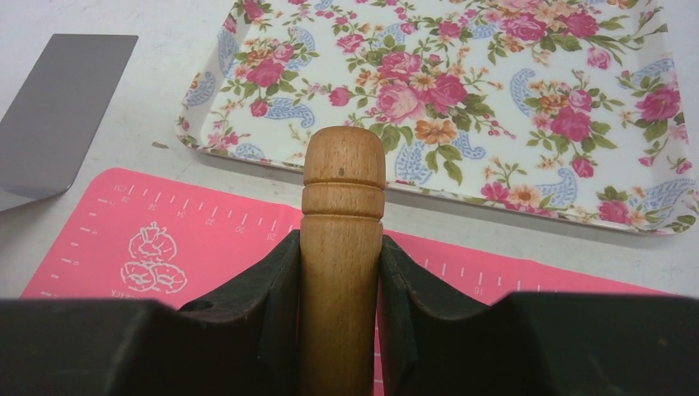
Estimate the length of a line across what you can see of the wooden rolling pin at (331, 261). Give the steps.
Physical size ≈ 2.5 cm
Edges: (301, 260), (377, 263)
Size in pixels = √((377 − 301)² + (263 − 260)²) = 76 px
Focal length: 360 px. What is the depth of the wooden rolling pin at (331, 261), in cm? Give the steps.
Distance from the camera = focal length × physical size / size in pixels = 360 × 2.5 / 76 = 11.8 cm
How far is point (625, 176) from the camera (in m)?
0.205
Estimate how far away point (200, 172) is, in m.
0.223
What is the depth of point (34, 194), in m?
0.221
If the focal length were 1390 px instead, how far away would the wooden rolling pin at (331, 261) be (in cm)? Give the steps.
Distance from the camera = focal length × physical size / size in pixels = 1390 × 2.5 / 76 = 45.7 cm
